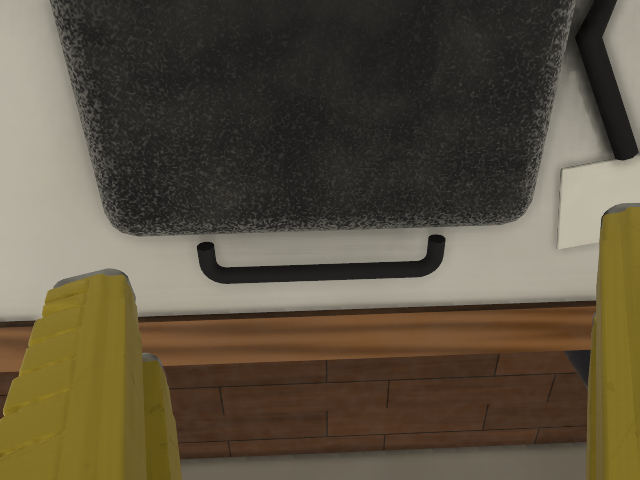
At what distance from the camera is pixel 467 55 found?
0.295 meters

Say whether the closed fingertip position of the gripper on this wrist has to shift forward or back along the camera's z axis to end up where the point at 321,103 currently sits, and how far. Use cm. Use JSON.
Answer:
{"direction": "forward", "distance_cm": 16.1}

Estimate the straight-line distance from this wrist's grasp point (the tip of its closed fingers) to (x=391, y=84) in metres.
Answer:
0.193

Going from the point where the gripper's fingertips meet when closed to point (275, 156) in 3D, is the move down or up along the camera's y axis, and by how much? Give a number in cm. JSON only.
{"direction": "up", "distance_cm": 7.0}

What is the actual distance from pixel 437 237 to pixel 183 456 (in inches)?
61.84

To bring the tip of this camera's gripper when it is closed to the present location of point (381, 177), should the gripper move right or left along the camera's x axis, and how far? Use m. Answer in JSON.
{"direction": "right", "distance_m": 0.028}

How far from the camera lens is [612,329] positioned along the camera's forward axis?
3.46 inches

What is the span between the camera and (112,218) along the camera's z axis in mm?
344

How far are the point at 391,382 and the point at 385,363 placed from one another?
81 millimetres

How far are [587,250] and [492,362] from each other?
3.842 ft

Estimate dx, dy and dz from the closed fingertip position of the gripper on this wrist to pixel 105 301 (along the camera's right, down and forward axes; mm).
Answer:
(-64, -3, -19)

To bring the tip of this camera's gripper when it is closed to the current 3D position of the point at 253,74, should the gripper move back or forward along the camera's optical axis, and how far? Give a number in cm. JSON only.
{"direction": "forward", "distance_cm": 15.1}

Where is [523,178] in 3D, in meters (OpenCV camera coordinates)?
(0.134, -0.040, 0.338)

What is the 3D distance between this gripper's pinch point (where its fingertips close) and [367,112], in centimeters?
19.1

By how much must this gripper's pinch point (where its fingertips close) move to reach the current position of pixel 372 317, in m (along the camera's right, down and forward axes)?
(0.033, 0.048, 0.293)

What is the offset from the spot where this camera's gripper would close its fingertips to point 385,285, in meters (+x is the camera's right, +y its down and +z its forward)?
(0.044, 0.020, 0.286)

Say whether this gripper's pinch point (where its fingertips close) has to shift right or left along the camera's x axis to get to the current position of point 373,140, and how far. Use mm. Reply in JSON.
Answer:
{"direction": "right", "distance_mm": 22}

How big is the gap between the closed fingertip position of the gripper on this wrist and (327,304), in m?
0.297

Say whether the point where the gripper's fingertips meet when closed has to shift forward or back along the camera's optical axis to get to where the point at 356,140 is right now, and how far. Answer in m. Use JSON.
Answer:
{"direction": "forward", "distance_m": 0.173}

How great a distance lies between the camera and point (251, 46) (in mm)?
288
